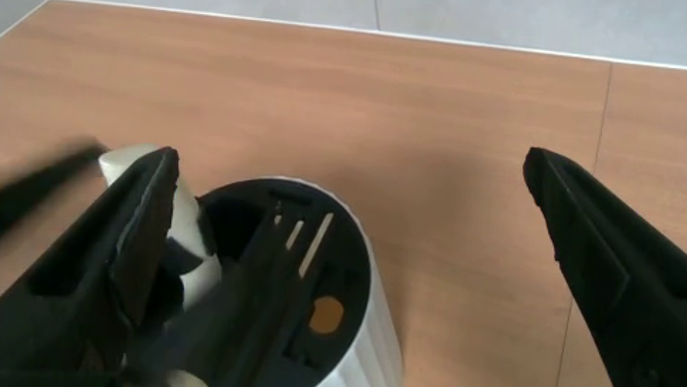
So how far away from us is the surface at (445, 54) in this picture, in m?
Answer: 0.632 metres
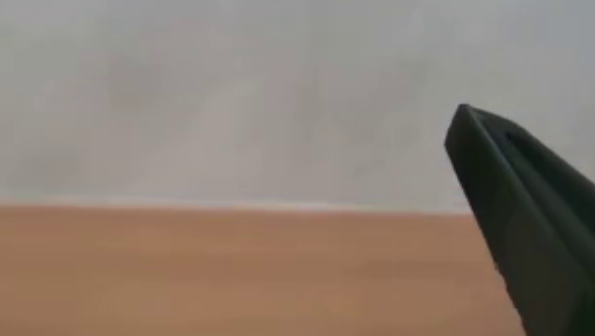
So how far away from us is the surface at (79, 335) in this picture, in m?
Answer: 0.627 metres
